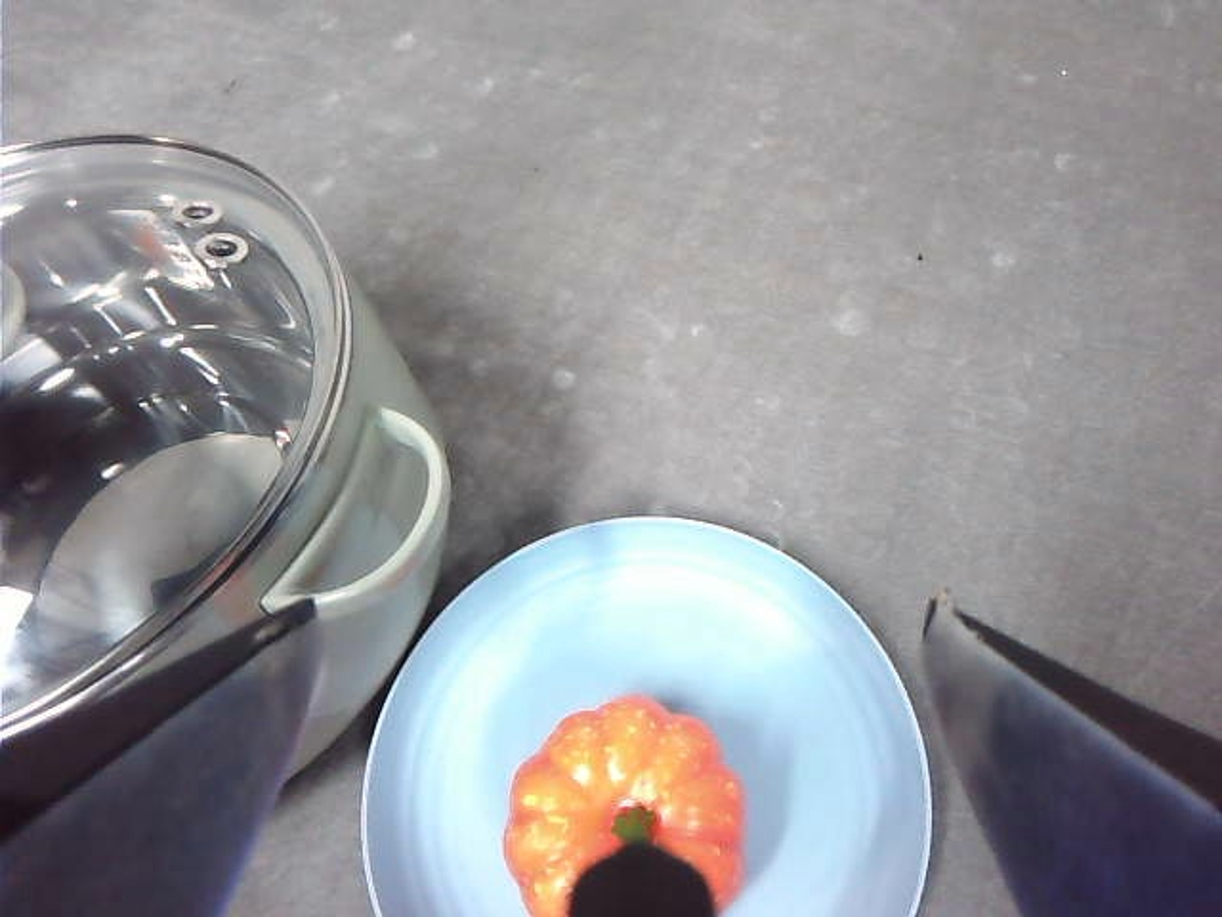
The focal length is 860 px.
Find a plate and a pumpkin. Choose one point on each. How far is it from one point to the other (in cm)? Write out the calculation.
Plate: pixel (631, 612), depth ≈ 35.9 cm
Pumpkin: pixel (623, 772), depth ≈ 27.4 cm
Difference across the image ≈ 3.5 cm
Depth difference = 35.9 - 27.4 = 8.5 cm
Total distance = sqrt(difference across the image^2 + depth difference^2) = sqrt(3.5^2 + 8.5^2) = 9.2 cm
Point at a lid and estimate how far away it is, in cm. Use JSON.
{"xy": [155, 381], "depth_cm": 37.9}
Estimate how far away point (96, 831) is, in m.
0.080
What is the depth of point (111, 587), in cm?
36.8
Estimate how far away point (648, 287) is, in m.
0.450
